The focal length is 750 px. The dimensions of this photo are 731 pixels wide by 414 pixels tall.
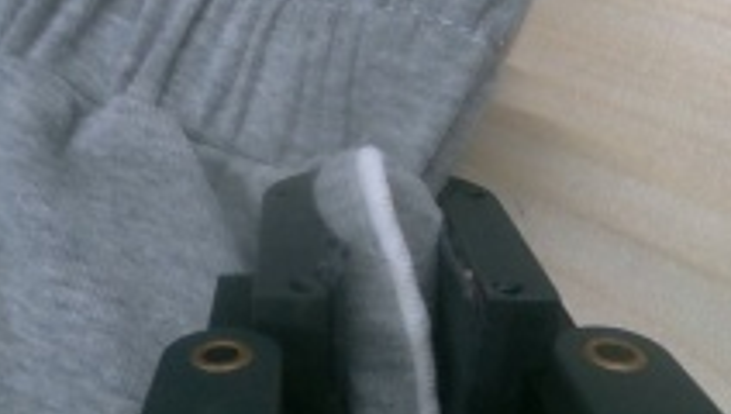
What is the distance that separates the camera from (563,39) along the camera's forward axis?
0.457 feet

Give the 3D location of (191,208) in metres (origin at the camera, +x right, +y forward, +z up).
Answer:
(-0.023, 0.099, 0.000)

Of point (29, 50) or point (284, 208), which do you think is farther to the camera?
point (29, 50)

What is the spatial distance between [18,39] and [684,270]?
109 millimetres

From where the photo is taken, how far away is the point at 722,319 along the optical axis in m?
0.114

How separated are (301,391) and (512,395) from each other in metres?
0.020

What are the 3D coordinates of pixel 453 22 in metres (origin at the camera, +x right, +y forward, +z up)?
(0.011, 0.093, 0.023)

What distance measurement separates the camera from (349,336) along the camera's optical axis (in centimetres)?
8.3

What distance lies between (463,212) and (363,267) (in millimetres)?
14

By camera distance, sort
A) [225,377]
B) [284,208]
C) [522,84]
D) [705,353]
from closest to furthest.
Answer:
[225,377] → [284,208] → [705,353] → [522,84]

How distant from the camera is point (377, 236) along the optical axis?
85mm

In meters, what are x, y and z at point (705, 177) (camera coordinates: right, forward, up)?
(0.054, 0.124, 0.005)

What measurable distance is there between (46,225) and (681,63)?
10.7 centimetres

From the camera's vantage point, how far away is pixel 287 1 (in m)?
0.104

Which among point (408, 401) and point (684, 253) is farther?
point (684, 253)

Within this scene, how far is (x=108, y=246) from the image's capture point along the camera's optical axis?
96 mm

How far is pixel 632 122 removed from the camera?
0.130 m

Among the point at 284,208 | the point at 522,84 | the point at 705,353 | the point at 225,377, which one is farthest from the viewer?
the point at 522,84

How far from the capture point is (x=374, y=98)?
0.313ft

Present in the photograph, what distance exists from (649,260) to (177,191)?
2.86 inches

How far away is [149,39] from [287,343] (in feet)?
0.213

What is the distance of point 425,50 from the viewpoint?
9.3cm
